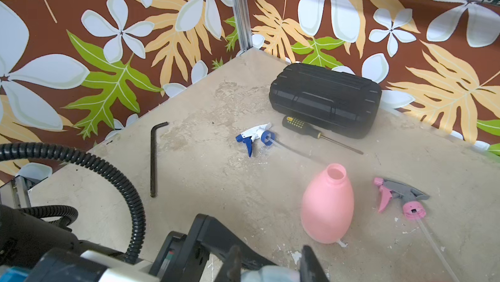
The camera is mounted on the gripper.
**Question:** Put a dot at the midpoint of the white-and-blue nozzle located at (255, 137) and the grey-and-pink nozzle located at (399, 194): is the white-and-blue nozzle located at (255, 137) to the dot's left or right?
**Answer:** left

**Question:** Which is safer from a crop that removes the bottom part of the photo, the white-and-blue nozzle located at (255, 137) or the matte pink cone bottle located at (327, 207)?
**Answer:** the white-and-blue nozzle

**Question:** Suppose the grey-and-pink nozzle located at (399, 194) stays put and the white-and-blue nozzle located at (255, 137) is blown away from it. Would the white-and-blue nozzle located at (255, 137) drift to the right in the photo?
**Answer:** no

